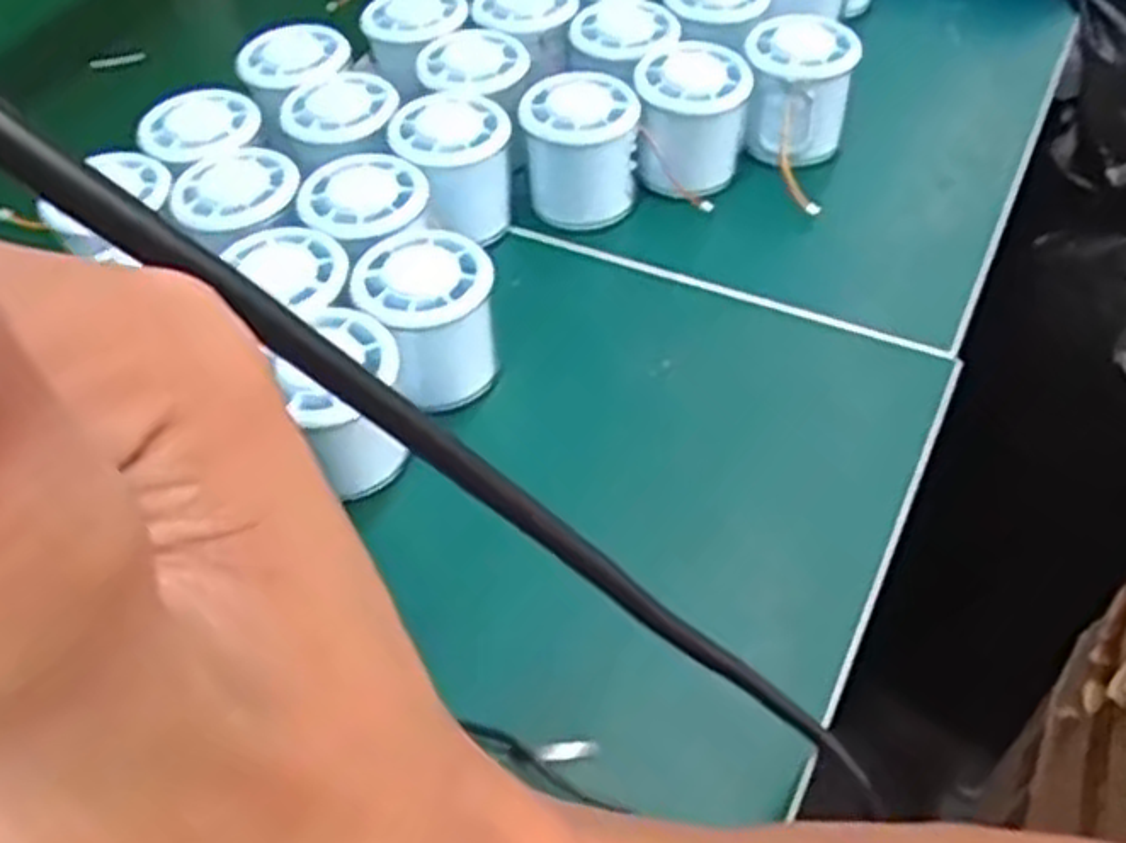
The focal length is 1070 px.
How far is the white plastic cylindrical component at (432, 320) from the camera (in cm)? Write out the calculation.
Endpoints: (427, 228), (429, 412)
Real size ~ 7.9 cm
Size in pixels = sqrt((429 - 427)**2 + (412 - 228)**2) = 184 px
Depth = focal length * real size / size in pixels = 1070 * 7.9 / 184 = 45.9 cm
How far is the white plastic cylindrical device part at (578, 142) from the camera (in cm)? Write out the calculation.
Endpoints: (578, 72), (578, 232)
Real size ~ 7.9 cm
Size in pixels = 232 - 72 = 160 px
Depth = focal length * real size / size in pixels = 1070 * 7.9 / 160 = 52.8 cm
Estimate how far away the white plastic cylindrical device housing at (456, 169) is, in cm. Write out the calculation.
Endpoints: (472, 92), (473, 240)
Real size ~ 7.2 cm
Size in pixels = sqrt((473 - 472)**2 + (240 - 92)**2) = 148 px
Depth = focal length * real size / size in pixels = 1070 * 7.2 / 148 = 52.1 cm
